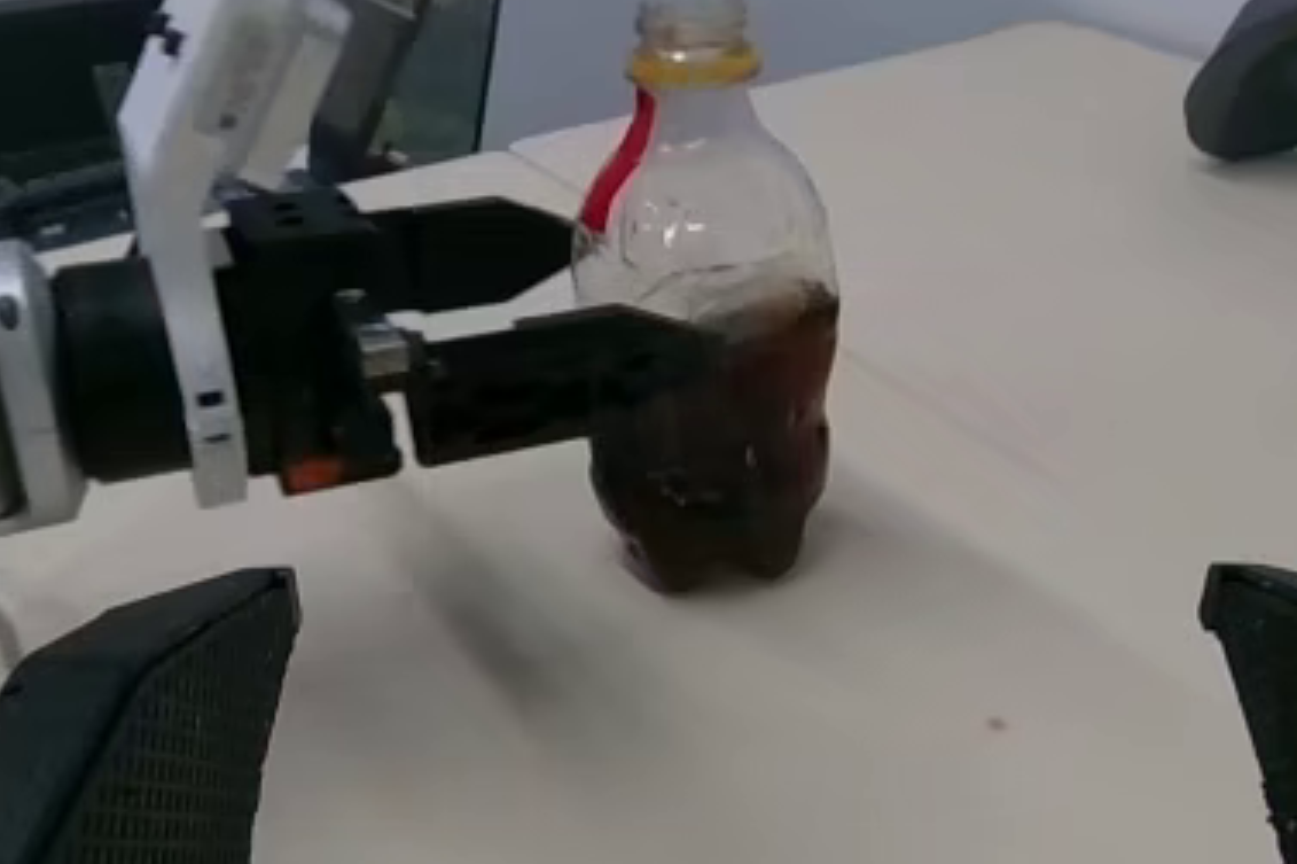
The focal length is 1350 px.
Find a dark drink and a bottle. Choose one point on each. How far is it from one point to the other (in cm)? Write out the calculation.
Dark drink: pixel (713, 466), depth: about 34.0 cm
Bottle: pixel (706, 232), depth: about 30.7 cm
Difference in the image plane: about 5.3 cm
Depth difference = 34.0 - 30.7 = 3.3 cm
Total distance = sqrt(difference in the image plane^2 + depth difference^2) = sqrt(5.3^2 + 3.3^2) = 6.2 cm
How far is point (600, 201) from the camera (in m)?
0.314
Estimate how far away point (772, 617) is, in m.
0.353
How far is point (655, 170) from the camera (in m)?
0.307
